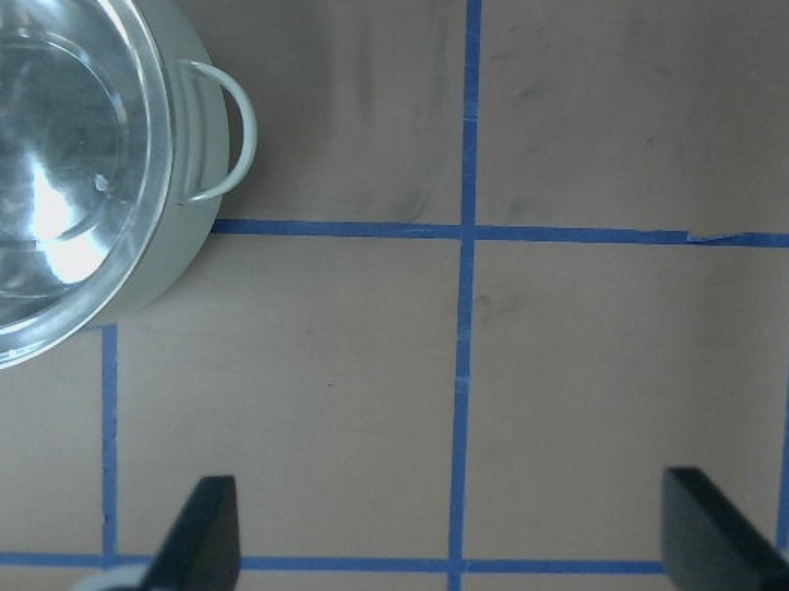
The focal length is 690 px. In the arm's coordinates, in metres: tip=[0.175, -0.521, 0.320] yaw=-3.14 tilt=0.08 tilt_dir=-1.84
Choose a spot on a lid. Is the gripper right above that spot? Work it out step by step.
Lid: at (39, 137)
Going straight down, the gripper lands at: (402, 307)
Error right in the picture ≈ -0.221 m
Error up in the picture ≈ 0.115 m
Picture right, in the arm's axes = (cos(yaw), sin(yaw)) = (cos(-3.14), sin(-3.14)) = (-1.000, -0.002)
Picture up, in the arm's axes = (-sin(yaw), cos(yaw)) = (0.002, -1.000)
Move = error right × picture right + error up × picture up = -0.221 × (-1.000, -0.002) + 0.115 × (0.002, -1.000) = (0.221, -0.115) m
Goal = tip + move = (0.175, -0.521) + (0.221, -0.115) = (0.396, -0.636) m
Distance to move = √(0.221² + (-0.115)²) = 0.249 m
Lined up (within 0.02 m)? 0.249 ≥ 0.02, so no
